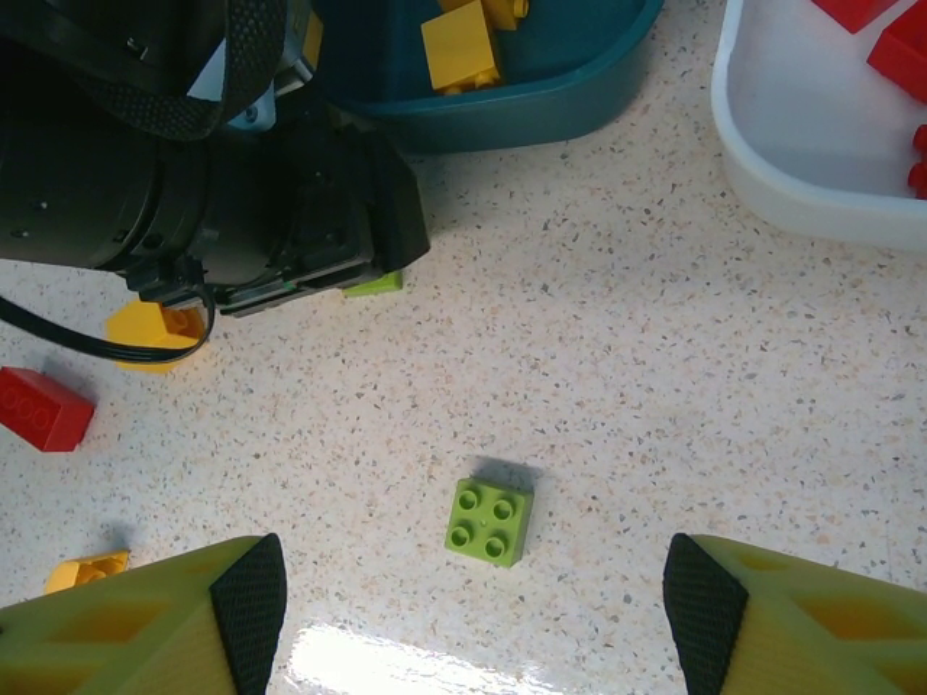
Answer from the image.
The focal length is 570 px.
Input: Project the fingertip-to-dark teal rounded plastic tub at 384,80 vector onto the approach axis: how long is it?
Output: 11.1 in
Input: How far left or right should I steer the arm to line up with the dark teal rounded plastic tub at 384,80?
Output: 1.9 in left
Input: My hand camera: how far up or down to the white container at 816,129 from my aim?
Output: 2.0 in up
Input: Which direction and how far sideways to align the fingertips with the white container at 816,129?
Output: 5.9 in right
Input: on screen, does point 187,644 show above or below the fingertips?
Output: below
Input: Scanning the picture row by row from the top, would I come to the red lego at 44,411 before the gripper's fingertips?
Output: yes
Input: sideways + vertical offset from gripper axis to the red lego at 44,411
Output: 10.1 in left; 4.3 in down
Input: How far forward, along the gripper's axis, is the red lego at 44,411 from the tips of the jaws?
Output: 8.6 in
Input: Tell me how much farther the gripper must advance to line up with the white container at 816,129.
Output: 7.7 in
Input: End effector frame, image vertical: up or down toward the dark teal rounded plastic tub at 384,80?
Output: up
